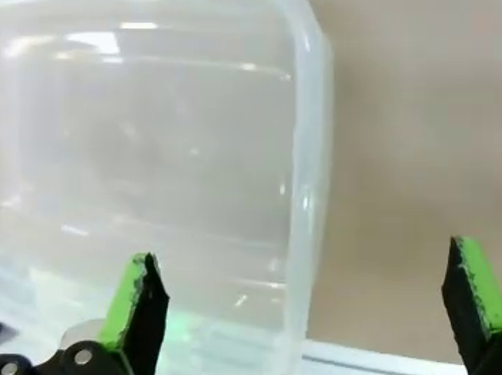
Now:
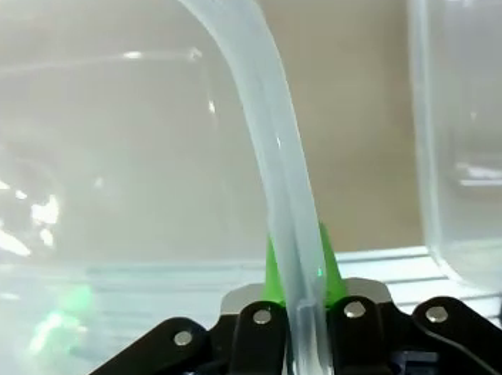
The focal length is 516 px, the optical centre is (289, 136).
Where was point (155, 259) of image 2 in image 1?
[306, 340]
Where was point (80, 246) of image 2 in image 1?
[209, 303]
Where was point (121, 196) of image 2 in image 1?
[283, 258]
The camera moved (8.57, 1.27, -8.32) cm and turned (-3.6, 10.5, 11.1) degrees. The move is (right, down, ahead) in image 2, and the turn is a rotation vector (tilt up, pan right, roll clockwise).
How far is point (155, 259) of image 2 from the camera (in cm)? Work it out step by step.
Match in image 1: (306, 340)
Lens distortion: too large to triangulate
Depth ≈ 40.7 cm
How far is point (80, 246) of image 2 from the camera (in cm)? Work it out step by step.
Match in image 1: (209, 303)
Lens distortion: too large to triangulate
Depth ≈ 41.6 cm
